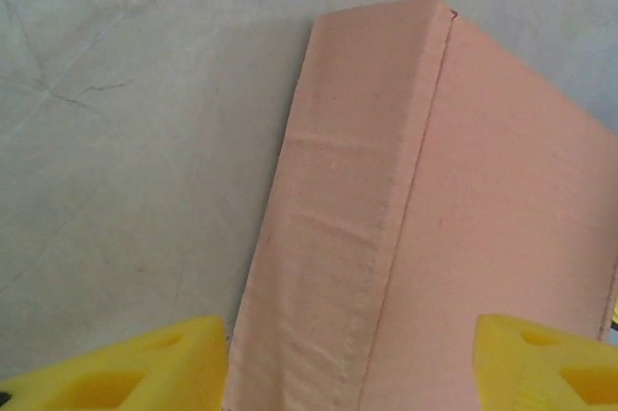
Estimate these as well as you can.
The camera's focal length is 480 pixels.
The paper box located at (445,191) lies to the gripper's right.
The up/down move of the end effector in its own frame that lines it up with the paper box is 2 cm up.
